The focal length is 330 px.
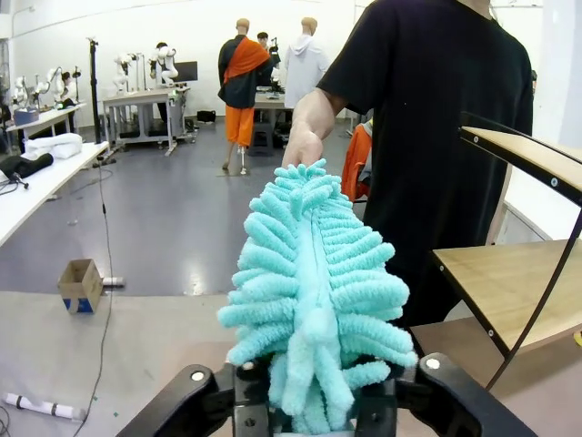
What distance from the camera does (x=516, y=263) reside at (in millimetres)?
415

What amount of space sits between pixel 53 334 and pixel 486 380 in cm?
193.2

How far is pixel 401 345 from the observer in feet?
0.294

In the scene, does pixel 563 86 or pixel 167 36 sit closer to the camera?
pixel 563 86

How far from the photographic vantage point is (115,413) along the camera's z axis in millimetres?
1103

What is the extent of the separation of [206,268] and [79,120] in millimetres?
4889

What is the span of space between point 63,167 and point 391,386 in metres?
1.515

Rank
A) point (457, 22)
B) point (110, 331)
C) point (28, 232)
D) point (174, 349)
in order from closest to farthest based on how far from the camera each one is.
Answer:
point (174, 349) < point (457, 22) < point (110, 331) < point (28, 232)

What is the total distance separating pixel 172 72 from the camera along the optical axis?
393.3 centimetres

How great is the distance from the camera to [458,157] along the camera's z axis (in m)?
0.587

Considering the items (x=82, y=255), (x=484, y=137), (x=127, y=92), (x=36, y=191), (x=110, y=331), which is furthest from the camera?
(x=127, y=92)

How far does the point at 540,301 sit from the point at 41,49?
6.995 m

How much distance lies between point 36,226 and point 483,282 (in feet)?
10.655

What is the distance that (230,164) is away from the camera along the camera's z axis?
12.060 feet

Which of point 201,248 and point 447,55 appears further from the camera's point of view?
point 201,248

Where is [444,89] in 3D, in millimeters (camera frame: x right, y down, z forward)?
(284, -251, 539)

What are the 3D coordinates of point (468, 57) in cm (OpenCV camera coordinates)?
(33.9, -31.9, 51.6)

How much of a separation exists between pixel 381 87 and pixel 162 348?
1.489 metres

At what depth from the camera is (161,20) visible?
443.6 cm

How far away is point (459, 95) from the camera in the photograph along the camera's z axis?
539 mm

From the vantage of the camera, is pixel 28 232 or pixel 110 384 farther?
pixel 28 232

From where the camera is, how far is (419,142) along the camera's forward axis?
591 mm

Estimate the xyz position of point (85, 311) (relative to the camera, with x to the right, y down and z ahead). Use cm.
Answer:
(-118.1, 50.0, 156.6)
